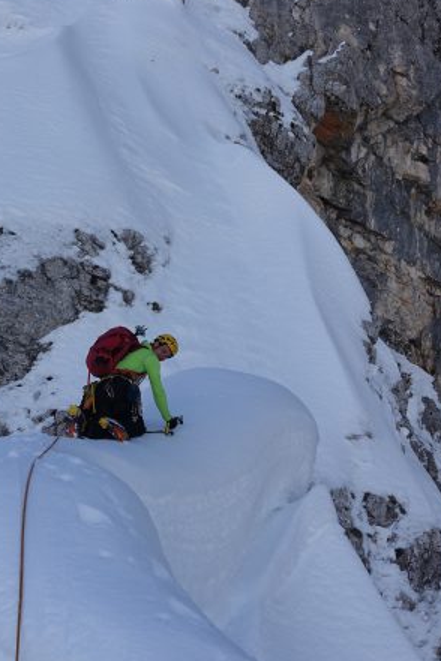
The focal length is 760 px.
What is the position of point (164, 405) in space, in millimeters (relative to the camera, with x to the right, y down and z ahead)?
(-538, 707, 7249)

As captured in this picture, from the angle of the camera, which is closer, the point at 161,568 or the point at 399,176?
the point at 161,568

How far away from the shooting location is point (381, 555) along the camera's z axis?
1038 cm

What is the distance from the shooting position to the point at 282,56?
24.1 metres

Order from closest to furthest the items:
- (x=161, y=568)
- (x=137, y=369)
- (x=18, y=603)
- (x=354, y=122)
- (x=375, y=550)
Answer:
(x=18, y=603) < (x=161, y=568) < (x=137, y=369) < (x=375, y=550) < (x=354, y=122)

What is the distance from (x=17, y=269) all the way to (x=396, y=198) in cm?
1796

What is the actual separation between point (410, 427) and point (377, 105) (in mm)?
13665

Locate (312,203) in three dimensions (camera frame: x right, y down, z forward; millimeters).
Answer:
(2918, -4066, 24229)

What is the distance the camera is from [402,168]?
1052 inches

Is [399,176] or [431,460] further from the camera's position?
[399,176]

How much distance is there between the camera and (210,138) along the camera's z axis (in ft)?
57.4

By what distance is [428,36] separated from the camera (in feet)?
88.5

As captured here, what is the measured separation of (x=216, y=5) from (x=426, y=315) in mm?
12408

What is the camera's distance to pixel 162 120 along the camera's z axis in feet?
55.8

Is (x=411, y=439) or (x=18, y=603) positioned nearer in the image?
(x=18, y=603)

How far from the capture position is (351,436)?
436 inches

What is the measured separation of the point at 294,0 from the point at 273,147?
7124mm

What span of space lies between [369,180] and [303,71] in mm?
4522

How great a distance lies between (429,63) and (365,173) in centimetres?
472

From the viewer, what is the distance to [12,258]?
11.7m

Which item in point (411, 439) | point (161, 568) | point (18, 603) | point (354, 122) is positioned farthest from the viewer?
point (354, 122)

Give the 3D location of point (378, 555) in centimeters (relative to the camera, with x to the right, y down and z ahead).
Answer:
(207, 295, 1036)

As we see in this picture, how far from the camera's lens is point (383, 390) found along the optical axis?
13652 mm
